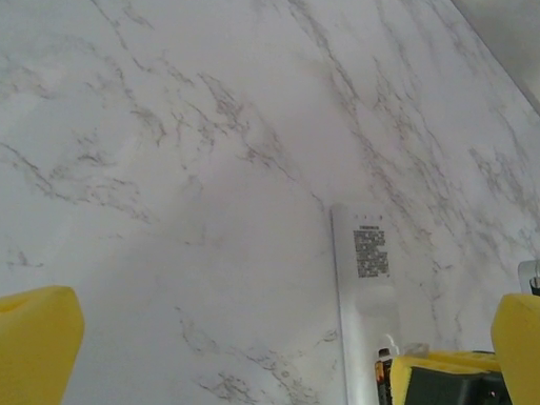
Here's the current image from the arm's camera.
The surface at (195, 225) sits 25.6 cm from the camera.
Between the surface at (184, 68) and the surface at (192, 103), the distance is 2.4 cm.
Looking through the camera, the surface at (184, 68) is about 27.0 cm away.
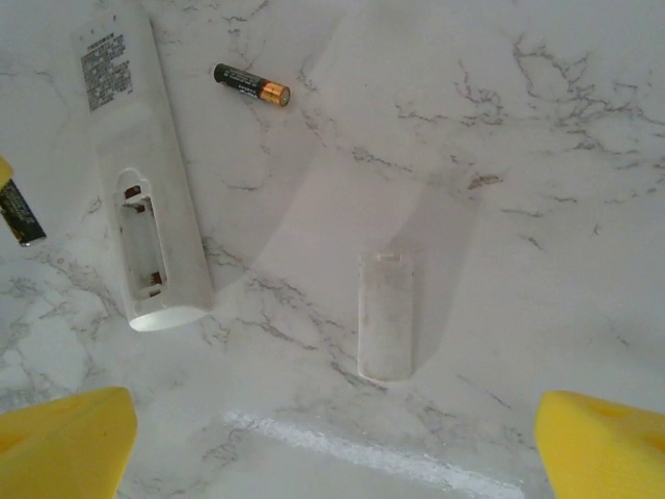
The surface at (63, 87) sits 26.0 cm from the camera.
Between the surface at (229, 446) and the surface at (241, 37), the distance is 22.1 cm.
Looking through the camera, the surface at (34, 448) is about 6.5 cm away.
